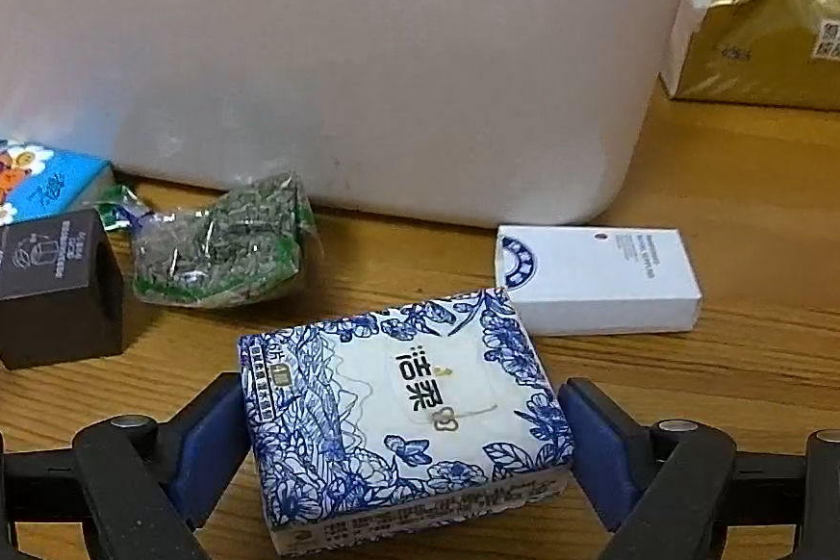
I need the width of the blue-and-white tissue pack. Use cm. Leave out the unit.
5.7
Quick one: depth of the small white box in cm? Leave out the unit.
20.5
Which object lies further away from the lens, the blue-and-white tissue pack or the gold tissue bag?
gold tissue bag
